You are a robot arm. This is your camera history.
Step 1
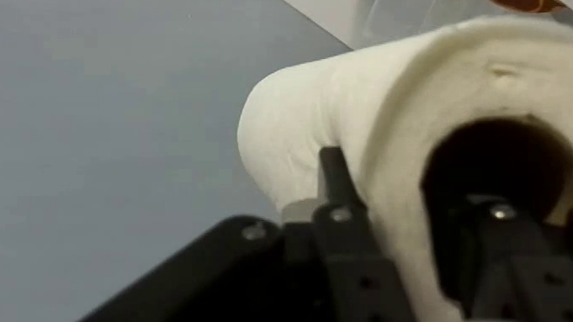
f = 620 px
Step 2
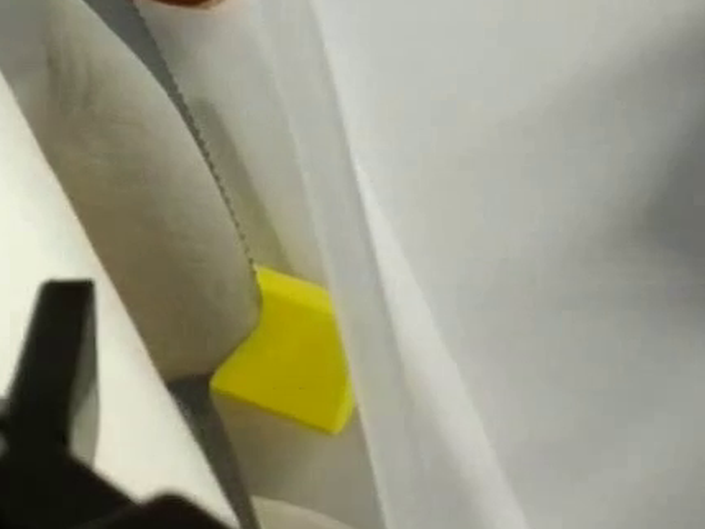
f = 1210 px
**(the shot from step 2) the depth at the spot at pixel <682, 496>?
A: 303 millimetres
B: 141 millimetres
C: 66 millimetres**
A

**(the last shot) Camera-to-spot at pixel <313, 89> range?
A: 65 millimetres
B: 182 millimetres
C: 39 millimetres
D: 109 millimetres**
B

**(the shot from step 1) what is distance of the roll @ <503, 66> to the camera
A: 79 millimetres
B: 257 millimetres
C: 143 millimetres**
C

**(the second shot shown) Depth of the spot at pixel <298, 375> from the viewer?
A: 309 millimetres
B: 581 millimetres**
A

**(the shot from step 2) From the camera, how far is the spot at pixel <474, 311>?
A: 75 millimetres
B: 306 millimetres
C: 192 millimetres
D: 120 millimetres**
B

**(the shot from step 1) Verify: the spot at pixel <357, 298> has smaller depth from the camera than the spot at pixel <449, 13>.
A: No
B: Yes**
B

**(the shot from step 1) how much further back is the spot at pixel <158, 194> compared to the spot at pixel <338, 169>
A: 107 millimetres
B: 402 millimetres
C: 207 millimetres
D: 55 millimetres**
B

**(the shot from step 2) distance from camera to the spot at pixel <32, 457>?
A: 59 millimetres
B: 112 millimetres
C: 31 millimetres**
B

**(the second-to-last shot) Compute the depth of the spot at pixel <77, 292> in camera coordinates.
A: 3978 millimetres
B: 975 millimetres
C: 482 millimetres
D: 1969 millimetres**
C

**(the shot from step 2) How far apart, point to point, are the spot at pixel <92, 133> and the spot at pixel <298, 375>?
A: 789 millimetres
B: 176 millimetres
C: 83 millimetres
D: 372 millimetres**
C

